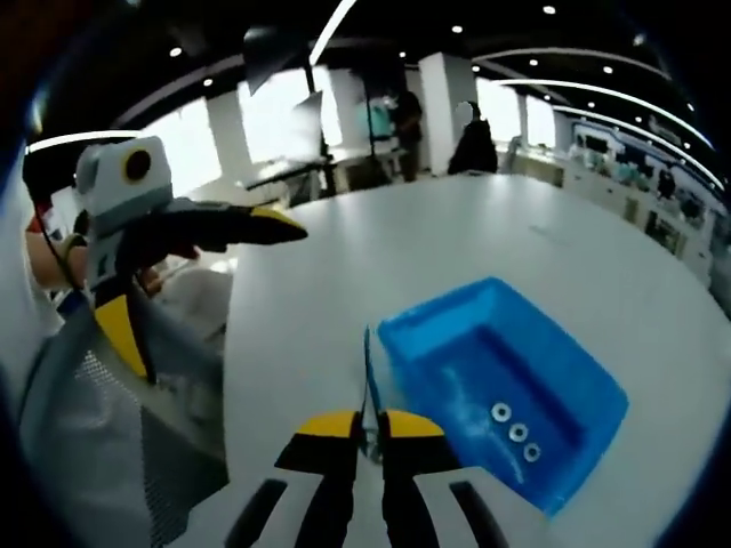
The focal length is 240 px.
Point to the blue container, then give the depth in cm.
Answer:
[507, 367], 18.0 cm

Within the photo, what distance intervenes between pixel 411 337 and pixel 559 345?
0.400ft

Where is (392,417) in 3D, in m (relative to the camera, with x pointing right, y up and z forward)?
(0.011, -0.056, 0.098)

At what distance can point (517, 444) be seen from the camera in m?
0.125

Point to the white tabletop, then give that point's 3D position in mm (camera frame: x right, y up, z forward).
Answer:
(307, 285), at (-82, 10, 321)

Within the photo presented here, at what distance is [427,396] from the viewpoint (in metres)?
0.130

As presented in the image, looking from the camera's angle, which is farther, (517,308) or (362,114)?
(362,114)

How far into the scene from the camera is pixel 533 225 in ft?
1.350

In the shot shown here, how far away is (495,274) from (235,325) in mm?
345

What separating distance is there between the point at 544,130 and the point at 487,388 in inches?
243.58

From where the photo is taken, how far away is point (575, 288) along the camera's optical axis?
0.247m

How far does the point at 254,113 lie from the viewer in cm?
271.9

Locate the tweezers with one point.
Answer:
[367,371]

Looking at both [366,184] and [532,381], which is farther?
[366,184]

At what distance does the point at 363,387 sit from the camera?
0.628 ft

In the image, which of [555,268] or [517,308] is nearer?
[517,308]

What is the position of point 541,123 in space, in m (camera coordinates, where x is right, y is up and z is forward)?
(3.831, 3.738, 3.280)

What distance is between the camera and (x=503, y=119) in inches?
125.71

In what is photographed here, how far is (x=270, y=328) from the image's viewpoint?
263 mm

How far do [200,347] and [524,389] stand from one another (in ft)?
1.043
